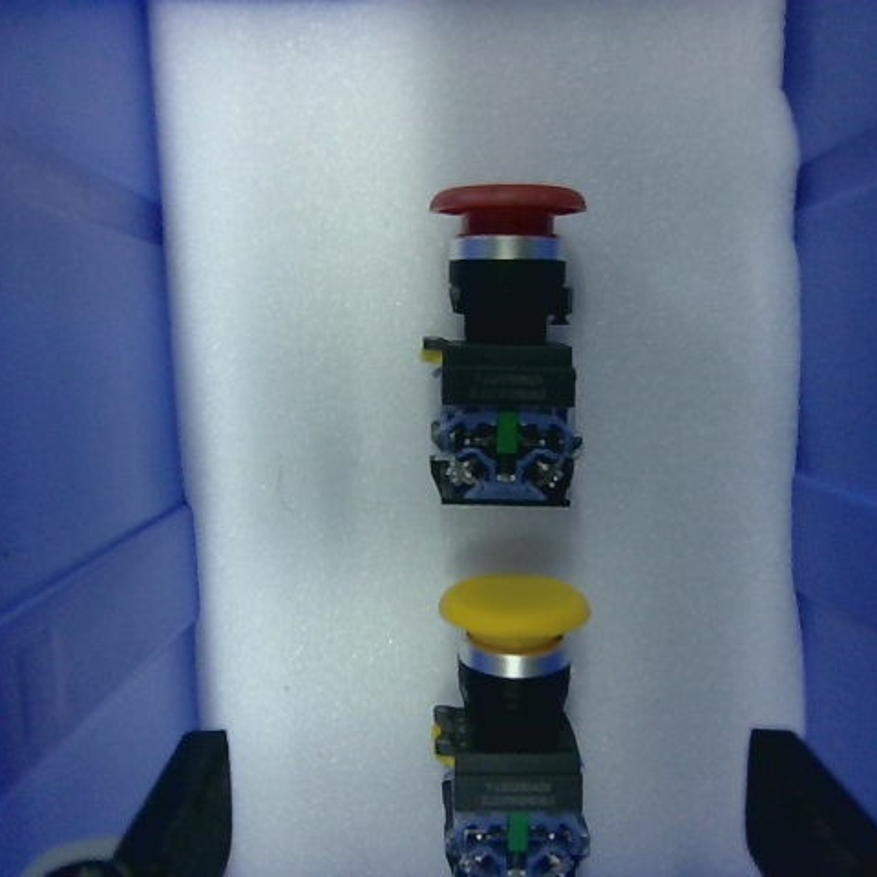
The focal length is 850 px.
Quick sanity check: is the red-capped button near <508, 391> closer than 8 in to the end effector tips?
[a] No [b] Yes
b
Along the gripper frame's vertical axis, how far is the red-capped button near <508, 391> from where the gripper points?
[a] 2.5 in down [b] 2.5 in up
b
